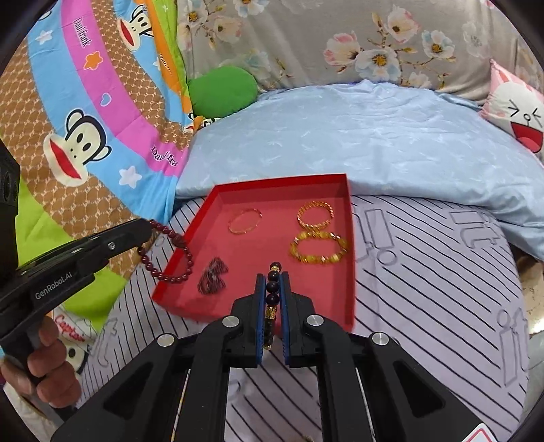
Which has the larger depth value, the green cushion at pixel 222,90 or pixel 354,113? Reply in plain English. The green cushion at pixel 222,90.
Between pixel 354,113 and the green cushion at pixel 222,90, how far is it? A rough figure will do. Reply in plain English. Best guess: 24 inches.
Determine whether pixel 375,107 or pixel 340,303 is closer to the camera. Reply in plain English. Pixel 340,303, by the look of it.
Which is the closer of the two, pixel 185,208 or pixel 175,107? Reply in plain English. Pixel 185,208, I think.
